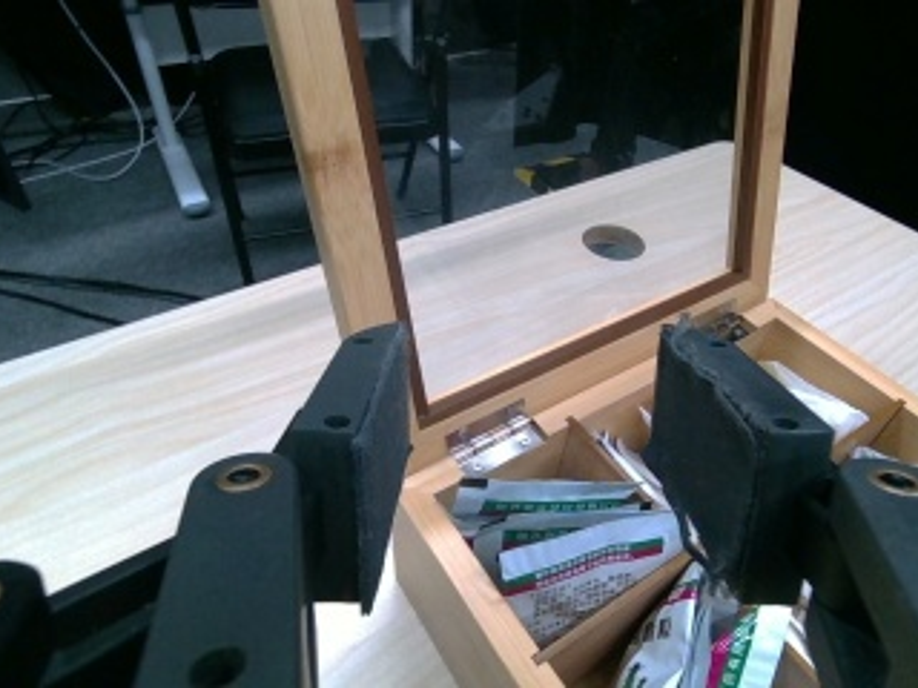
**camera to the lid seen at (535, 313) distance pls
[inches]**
about 10.2 in

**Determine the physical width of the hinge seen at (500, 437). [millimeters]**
about 18 mm

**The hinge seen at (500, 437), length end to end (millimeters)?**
about 37 mm

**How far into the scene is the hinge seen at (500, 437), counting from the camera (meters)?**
about 0.253 m

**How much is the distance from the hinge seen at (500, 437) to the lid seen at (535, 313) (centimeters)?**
about 5.3 cm

